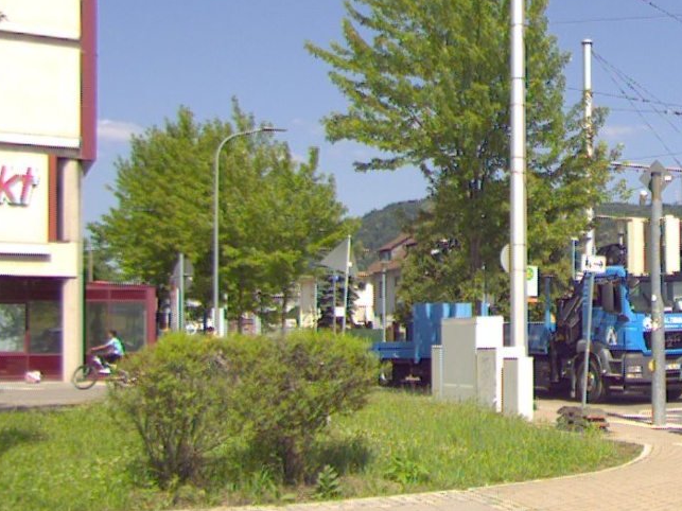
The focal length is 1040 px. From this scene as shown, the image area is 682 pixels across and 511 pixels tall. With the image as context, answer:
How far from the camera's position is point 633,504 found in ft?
25.7

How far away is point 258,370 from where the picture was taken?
28.5 ft

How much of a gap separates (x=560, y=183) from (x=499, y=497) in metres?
16.7

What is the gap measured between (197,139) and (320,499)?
146 ft

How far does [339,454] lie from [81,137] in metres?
30.4

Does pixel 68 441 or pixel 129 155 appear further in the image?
pixel 129 155

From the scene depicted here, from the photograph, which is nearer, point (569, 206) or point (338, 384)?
point (338, 384)

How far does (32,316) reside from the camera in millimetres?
38661

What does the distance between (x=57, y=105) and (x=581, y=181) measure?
68.5ft

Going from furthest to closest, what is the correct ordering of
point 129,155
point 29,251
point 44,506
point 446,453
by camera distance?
point 129,155 → point 29,251 → point 446,453 → point 44,506

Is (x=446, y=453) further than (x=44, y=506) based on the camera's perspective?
Yes

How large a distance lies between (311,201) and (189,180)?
12753 millimetres

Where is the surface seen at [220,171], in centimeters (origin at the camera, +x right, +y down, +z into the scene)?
(-456, -317, 4402)

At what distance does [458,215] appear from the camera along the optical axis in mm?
23937

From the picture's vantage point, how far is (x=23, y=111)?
37933 mm

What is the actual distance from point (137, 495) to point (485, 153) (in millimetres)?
16443

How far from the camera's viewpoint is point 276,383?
903 cm

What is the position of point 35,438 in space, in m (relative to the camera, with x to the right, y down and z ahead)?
(-2.69, 1.61, 10.22)

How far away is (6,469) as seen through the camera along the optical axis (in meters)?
8.97

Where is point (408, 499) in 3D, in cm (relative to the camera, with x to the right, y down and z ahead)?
(52, 180, 803)

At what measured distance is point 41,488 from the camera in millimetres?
8357

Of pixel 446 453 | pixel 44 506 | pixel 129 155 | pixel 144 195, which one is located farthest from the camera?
pixel 129 155

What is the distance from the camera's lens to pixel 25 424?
423 inches
